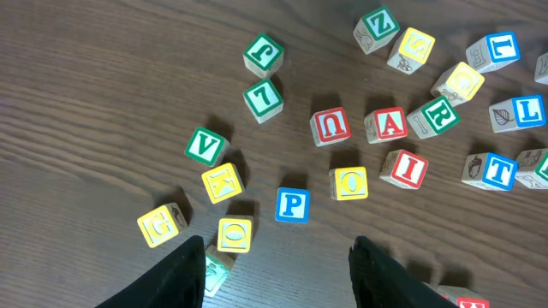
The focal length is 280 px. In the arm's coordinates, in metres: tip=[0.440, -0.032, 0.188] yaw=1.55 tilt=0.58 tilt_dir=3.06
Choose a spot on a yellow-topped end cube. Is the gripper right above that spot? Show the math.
Yellow-topped end cube: pixel (223, 184)
Where the gripper would land: (267, 210)
Gap right in the picture ≈ -0.041 m
Gap up in the picture ≈ 0.025 m
Picture right, in the arm's axes = (cos(yaw), sin(yaw)) = (cos(1.55), sin(1.55)) = (0.021, 1.000)
Picture up, in the arm's axes = (-sin(yaw), cos(yaw)) = (-1.000, 0.021)
Move = gap right * picture right + gap up * picture up = -0.041 * (0.021, 1.000) + 0.025 * (-1.000, 0.021) = (-0.026, -0.040) m
Target = tip + move = (0.440, -0.032) + (-0.026, -0.040) = (0.414, -0.072) m
Length of the move = sqrt((-0.026)^2 + (-0.040)^2) = 0.048 m
Lined up (within 0.02 m)? 0.048 >= 0.02, so no
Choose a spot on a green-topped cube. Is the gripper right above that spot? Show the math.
Green-topped cube: pixel (263, 99)
Where the gripper would land: (267, 210)
Gap right in the picture ≈ -0.005 m
Gap up in the picture ≈ 0.106 m
Picture right, in the arm's axes = (cos(yaw), sin(yaw)) = (cos(1.55), sin(1.55)) = (0.021, 1.000)
Picture up, in the arm's axes = (-sin(yaw), cos(yaw)) = (-1.000, 0.021)
Move = gap right * picture right + gap up * picture up = -0.005 * (0.021, 1.000) + 0.106 * (-1.000, 0.021) = (-0.106, -0.003) m
Target = tip + move = (0.440, -0.032) + (-0.106, -0.003) = (0.334, -0.035) m
Length of the move = sqrt((-0.106)^2 + (-0.003)^2) = 0.106 m
Lined up (within 0.02 m)? 0.106 >= 0.02, so no
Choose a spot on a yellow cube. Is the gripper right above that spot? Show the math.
Yellow cube: pixel (347, 178)
Where the gripper would land: (267, 210)
Gap right in the picture ≈ 0.074 m
Gap up in the picture ≈ 0.032 m
Picture right, in the arm's axes = (cos(yaw), sin(yaw)) = (cos(1.55), sin(1.55)) = (0.021, 1.000)
Picture up, in the arm's axes = (-sin(yaw), cos(yaw)) = (-1.000, 0.021)
Move = gap right * picture right + gap up * picture up = 0.074 * (0.021, 1.000) + 0.032 * (-1.000, 0.021) = (-0.030, 0.075) m
Target = tip + move = (0.440, -0.032) + (-0.030, 0.075) = (0.410, 0.043) m
Length of the move = sqrt((-0.030)^2 + 0.075^2) = 0.081 m
Lined up (within 0.02 m)? 0.081 >= 0.02, so no
